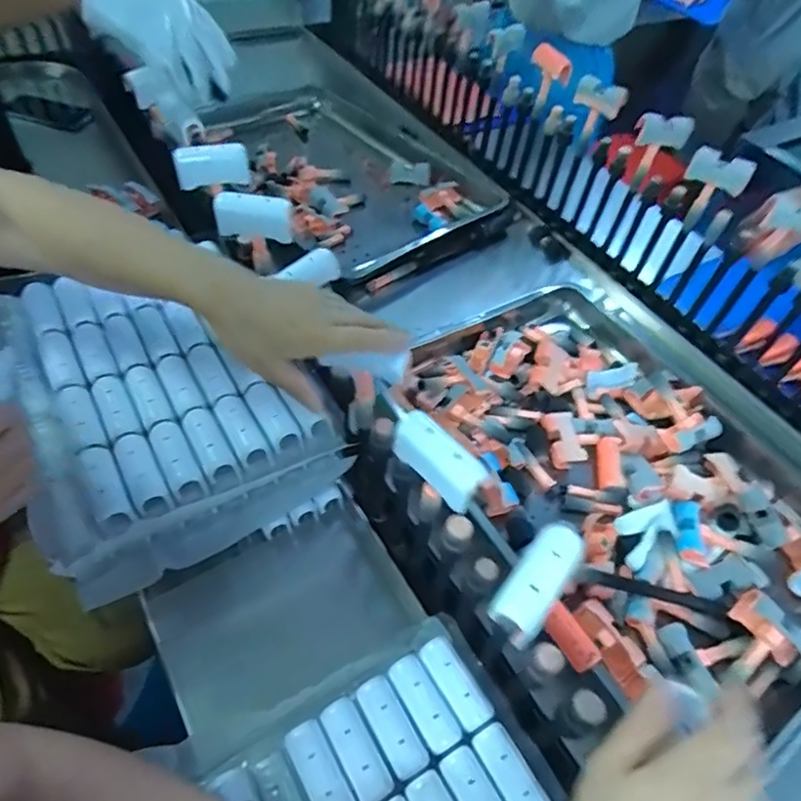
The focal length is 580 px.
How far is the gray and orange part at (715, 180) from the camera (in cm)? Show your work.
Edges: (696, 150), (696, 224)
Real span ~ 10.4 cm
Apparent span = 224 - 150 = 74 px
Distance from the camera = focal length * real span / apparent span = 580 * 10.4 / 74 = 81.5 cm
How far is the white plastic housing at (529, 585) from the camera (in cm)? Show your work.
Edges: (574, 528), (505, 632)
Real span ~ 8.0 cm
Apparent span = sqrt((574 - 505)**2 + (632 - 528)**2) = 125 px
Distance from the camera = focal length * real span / apparent span = 580 * 8.0 / 125 = 37.1 cm
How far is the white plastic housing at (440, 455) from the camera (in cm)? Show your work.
Edges: (398, 420), (475, 494)
Real span ~ 8.1 cm
Apparent span = sqrt((475 - 398)**2 + (494 - 420)**2) = 107 px
Distance from the camera = focal length * real span / apparent span = 580 * 8.1 / 107 = 43.9 cm
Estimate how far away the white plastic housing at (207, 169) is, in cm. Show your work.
Edges: (175, 170), (249, 162)
Real span ~ 8.7 cm
Apparent span = sqrt((249 - 175)**2 + (170 - 162)**2) = 74 px
Distance from the camera = focal length * real span / apparent span = 580 * 8.7 / 74 = 68.2 cm
